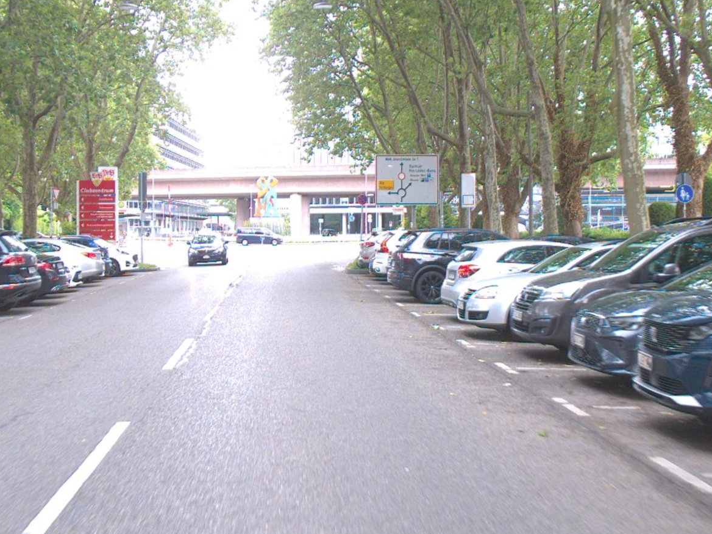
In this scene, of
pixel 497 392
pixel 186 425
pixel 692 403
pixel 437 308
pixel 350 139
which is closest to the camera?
pixel 692 403

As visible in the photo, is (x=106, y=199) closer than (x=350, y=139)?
Yes

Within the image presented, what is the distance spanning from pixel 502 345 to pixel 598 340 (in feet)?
12.2

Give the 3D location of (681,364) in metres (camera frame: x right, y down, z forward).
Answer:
(2.44, 0.69, 7.51)

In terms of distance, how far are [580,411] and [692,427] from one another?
0.95m

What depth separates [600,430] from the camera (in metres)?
7.90

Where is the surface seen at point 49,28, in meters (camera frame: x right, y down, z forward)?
(-10.23, -7.56, 32.16)

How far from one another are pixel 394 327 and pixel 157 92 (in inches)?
1632

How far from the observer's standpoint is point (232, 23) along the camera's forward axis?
5761 centimetres

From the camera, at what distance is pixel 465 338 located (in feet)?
48.1

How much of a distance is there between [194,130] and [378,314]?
40.1m

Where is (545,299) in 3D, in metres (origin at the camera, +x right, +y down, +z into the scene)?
(2.33, 0.37, 12.27)

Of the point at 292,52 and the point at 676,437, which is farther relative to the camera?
the point at 292,52

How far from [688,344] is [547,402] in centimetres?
191

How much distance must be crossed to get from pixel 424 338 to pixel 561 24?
129 ft

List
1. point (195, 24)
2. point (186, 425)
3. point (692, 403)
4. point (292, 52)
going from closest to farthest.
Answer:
point (692, 403), point (186, 425), point (292, 52), point (195, 24)

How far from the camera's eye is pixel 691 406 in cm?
741

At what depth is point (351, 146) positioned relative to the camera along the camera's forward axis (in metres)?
54.2

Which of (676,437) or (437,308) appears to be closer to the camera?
(676,437)

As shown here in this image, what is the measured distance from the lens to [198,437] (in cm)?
746

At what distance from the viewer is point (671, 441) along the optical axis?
7.71 meters

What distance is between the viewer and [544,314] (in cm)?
1225

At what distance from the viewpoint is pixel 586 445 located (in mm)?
7449
